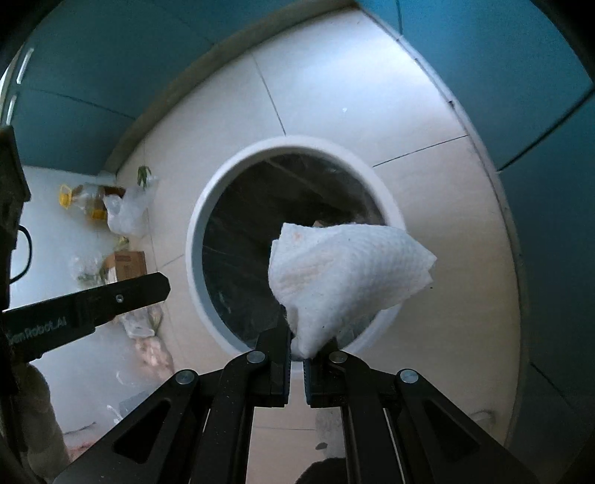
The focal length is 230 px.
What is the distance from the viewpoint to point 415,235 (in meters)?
0.36

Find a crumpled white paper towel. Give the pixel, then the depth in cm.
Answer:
(346,276), 8.8 cm

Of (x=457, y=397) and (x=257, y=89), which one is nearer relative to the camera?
(x=457, y=397)

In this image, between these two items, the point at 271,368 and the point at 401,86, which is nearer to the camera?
the point at 271,368

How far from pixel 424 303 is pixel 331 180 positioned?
0.913ft

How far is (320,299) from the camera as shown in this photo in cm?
9.2

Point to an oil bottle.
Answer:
(84, 199)

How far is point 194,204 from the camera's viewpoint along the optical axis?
0.58 meters

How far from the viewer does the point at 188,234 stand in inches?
9.58

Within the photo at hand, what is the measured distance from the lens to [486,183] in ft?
0.95

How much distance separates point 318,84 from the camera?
1.357 ft

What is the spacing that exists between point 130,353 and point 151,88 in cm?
101.5

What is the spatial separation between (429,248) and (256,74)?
601 millimetres

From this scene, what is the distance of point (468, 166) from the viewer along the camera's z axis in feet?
0.99

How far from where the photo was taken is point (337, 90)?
39.7 centimetres

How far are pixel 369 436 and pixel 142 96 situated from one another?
37.81 inches

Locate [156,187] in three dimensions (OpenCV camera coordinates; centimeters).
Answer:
(-48.1, -22.5, 67.4)

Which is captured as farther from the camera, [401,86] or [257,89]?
[257,89]

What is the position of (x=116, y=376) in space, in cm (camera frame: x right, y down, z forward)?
(-70.3, 49.2, 59.9)
